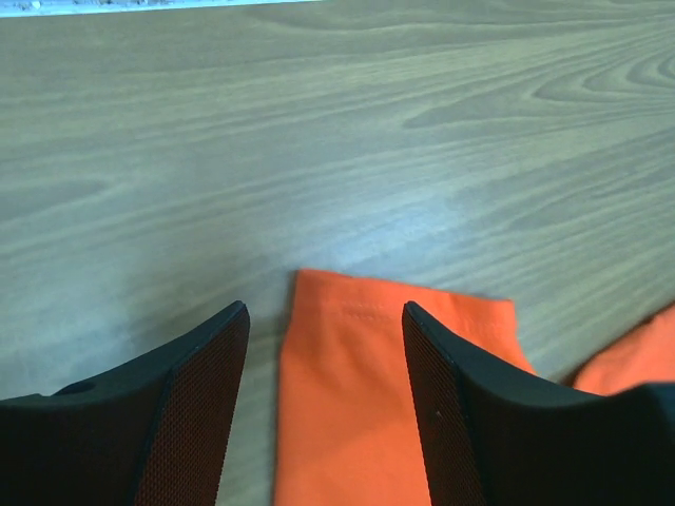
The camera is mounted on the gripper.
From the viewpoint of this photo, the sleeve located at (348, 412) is 0.205 metres away.
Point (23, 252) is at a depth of 0.161 metres.
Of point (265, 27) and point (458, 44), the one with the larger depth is point (458, 44).
